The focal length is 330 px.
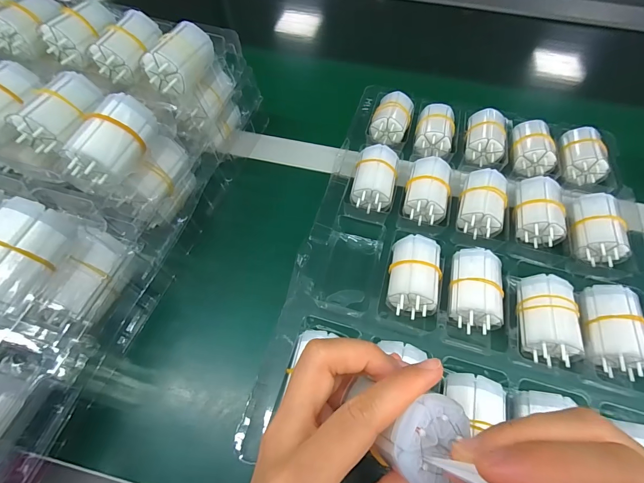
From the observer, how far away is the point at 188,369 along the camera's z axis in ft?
0.838

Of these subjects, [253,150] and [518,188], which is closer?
[518,188]

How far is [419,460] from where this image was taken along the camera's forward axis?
0.136 metres

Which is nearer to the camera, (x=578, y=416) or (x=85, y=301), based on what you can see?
(x=578, y=416)

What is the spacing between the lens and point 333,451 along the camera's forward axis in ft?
0.432

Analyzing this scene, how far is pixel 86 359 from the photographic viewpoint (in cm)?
22.6

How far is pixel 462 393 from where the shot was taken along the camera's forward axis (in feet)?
0.722

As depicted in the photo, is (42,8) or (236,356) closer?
(236,356)

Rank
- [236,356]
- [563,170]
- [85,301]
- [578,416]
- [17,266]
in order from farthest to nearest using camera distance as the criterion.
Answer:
[563,170] → [236,356] → [85,301] → [17,266] → [578,416]

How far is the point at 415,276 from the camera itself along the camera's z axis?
0.841 ft

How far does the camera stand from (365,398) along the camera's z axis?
0.142 m

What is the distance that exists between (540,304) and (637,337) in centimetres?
6.2

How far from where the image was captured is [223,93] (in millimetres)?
312

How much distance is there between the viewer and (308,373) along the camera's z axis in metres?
0.152

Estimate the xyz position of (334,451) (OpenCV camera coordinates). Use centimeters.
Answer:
(0.5, 8.3, 13.2)

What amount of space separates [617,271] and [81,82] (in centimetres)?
46.2

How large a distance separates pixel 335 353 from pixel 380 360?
23 mm

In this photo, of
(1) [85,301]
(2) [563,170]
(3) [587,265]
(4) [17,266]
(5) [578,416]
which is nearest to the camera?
(5) [578,416]

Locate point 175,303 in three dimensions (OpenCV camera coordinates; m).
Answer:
(-0.130, 0.055, 0.295)

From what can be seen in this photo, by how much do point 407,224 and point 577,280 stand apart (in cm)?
14.4

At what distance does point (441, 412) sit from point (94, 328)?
0.228m

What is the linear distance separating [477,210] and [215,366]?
0.255m

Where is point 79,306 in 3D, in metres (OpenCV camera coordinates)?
(-0.157, 0.042, 0.215)
